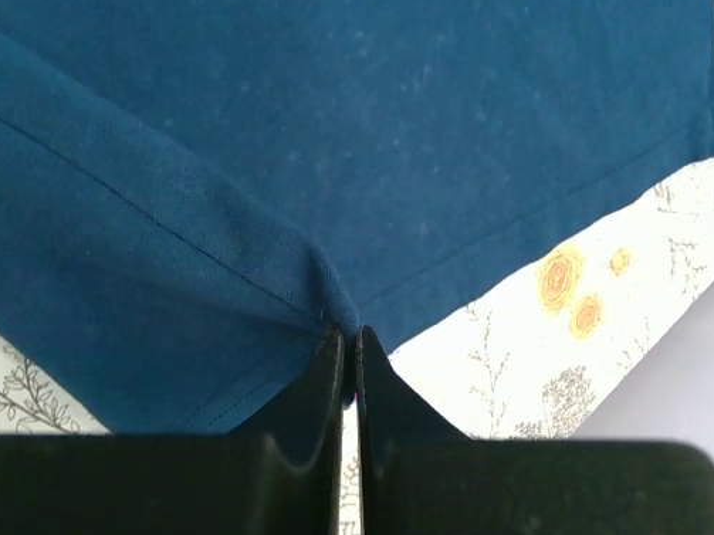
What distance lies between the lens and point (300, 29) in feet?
0.57

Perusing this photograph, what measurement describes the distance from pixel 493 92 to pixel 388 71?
0.175 feet

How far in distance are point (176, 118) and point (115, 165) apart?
23mm

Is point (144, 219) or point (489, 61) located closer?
point (144, 219)

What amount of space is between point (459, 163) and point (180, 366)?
0.432 ft

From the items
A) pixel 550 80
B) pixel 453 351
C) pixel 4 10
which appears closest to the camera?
pixel 4 10

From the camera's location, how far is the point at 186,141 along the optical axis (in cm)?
16.6

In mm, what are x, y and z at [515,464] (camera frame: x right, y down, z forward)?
(9, 12, 33)

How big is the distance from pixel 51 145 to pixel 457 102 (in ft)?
0.47

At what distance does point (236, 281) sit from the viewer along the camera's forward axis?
172mm

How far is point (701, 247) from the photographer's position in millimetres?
373

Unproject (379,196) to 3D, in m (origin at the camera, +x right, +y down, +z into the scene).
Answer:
(0.008, -0.027, 0.209)

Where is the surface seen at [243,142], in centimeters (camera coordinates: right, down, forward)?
(-3.6, -3.9, 17.6)

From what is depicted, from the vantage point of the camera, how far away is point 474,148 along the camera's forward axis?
22.8 centimetres

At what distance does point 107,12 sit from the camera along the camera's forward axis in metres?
0.15

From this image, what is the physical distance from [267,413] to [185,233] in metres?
0.09

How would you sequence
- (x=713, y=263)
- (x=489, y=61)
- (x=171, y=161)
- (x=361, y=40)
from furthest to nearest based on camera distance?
(x=713, y=263), (x=489, y=61), (x=361, y=40), (x=171, y=161)

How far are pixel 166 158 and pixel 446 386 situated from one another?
0.554 ft

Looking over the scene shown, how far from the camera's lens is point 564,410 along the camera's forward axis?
33.2 cm

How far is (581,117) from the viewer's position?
26.0 centimetres

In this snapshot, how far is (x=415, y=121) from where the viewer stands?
209 mm

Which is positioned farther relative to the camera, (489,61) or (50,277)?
(489,61)
